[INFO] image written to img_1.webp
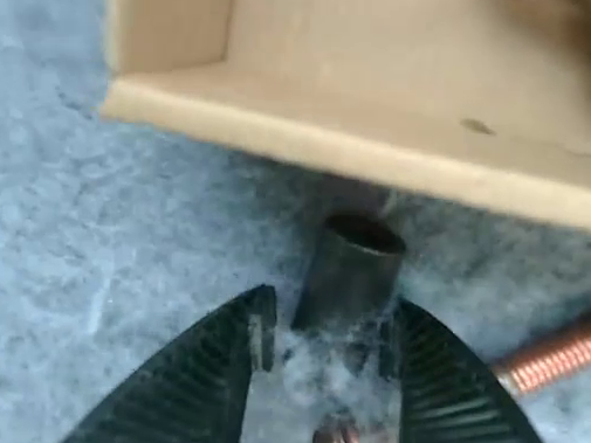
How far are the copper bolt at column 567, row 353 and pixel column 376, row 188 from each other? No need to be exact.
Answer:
5 cm
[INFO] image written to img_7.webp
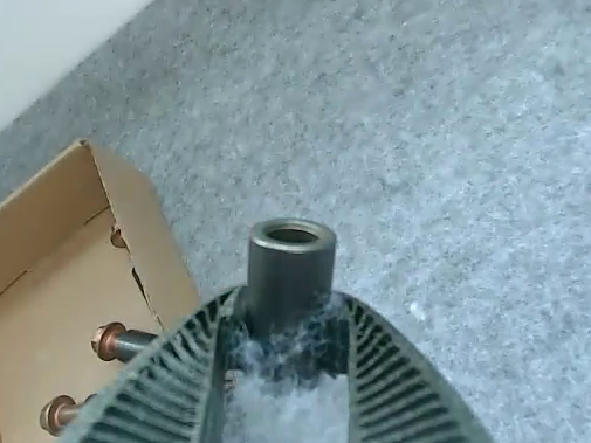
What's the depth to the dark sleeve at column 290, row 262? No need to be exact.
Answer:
11 cm
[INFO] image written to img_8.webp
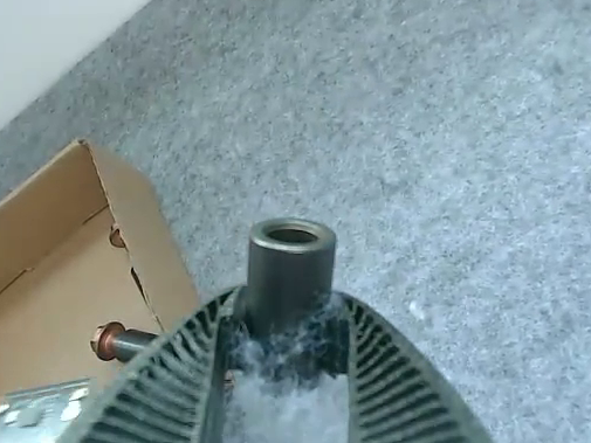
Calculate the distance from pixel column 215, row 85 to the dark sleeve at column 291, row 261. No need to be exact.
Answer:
25 cm
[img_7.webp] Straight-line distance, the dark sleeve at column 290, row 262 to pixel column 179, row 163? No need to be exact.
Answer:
24 cm
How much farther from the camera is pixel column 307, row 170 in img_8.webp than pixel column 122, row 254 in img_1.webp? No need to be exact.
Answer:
16 cm
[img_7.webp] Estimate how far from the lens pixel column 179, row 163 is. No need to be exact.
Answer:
33 cm
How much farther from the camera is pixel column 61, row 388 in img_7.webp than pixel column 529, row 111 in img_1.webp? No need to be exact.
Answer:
21 cm
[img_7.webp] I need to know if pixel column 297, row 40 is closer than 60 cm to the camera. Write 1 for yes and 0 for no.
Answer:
1
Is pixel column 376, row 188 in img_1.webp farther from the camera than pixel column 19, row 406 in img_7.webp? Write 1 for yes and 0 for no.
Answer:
0
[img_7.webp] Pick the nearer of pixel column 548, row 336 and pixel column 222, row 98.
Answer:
pixel column 548, row 336
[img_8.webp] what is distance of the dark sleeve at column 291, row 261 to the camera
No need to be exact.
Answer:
11 cm
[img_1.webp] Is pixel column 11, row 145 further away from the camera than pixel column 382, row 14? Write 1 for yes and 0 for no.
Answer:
1
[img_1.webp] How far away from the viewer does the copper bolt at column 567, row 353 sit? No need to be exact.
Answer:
11 cm
